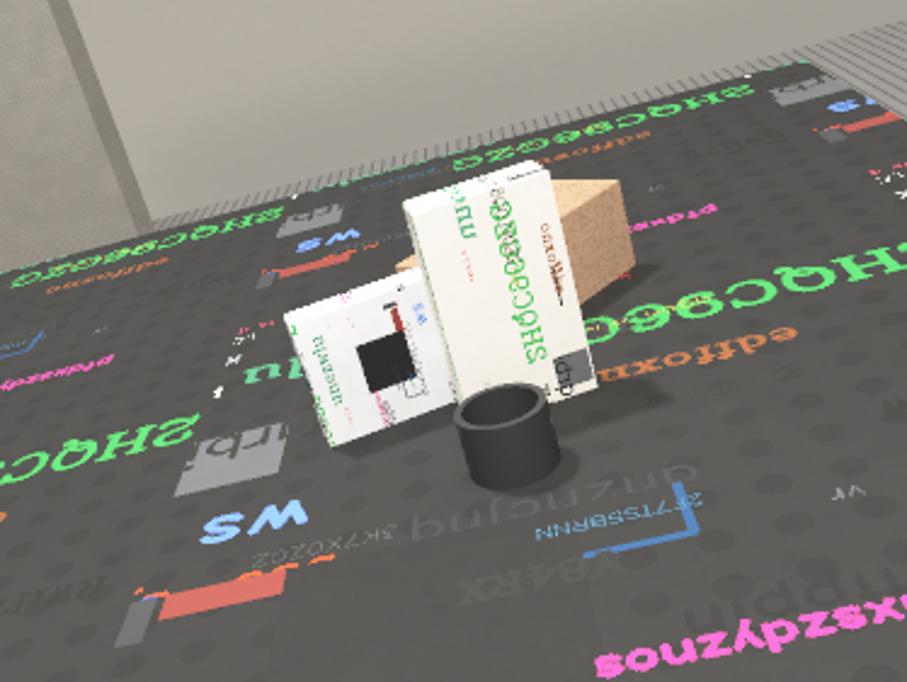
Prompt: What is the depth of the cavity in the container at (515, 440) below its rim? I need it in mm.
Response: 21 millimeters

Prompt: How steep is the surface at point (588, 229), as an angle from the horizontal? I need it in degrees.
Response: 90 degrees

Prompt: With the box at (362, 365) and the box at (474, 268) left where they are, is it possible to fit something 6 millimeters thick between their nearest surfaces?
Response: Yep

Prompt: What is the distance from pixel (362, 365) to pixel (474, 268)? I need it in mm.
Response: 68 millimeters

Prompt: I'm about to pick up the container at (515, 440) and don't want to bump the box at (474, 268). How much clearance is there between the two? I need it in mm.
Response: 19 millimeters

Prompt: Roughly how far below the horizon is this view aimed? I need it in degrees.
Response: 22 degrees

